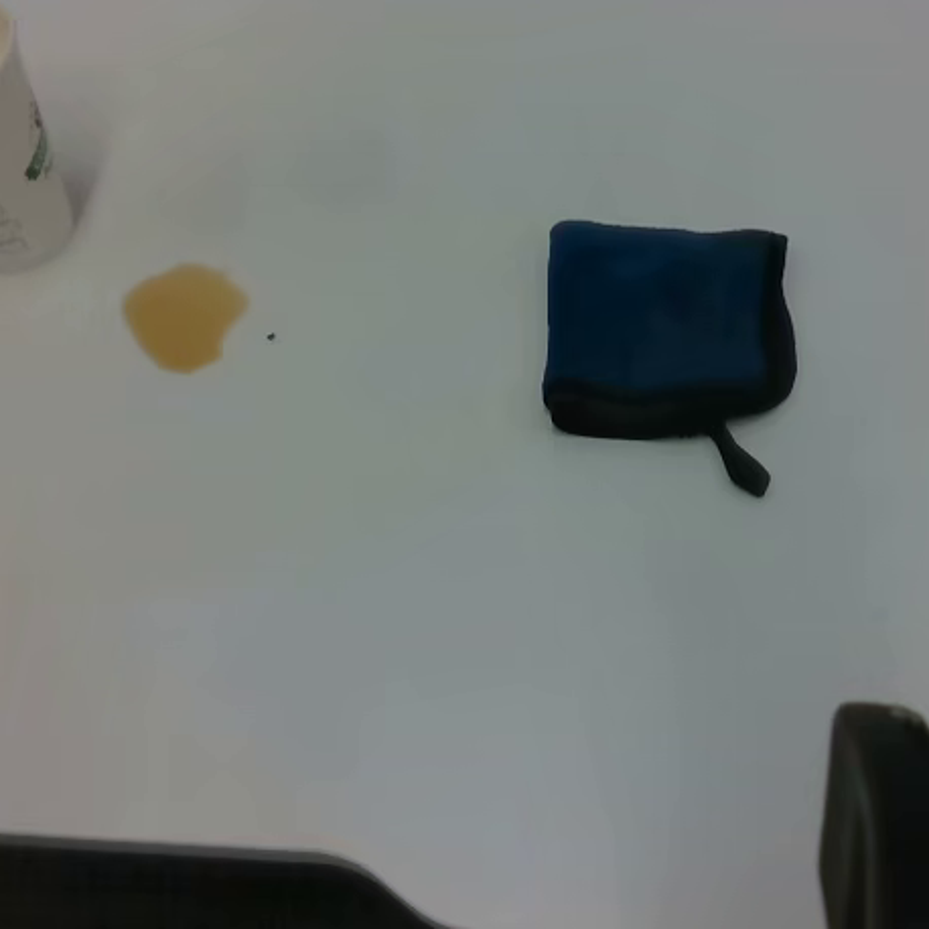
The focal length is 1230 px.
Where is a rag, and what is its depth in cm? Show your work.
Pixel: (662, 325)
Edge pixels: (546, 352), (795, 364)
Span in pixels = sqrt((795 - 546)**2 + (364 - 352)**2) = 249 px
Physical span ~ 11.4 cm
Distance = focal length * physical span / span in pixels = 1230 * 11.4 / 249 = 56.3 cm
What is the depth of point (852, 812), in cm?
10.0
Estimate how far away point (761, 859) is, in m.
0.46
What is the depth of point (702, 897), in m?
0.45
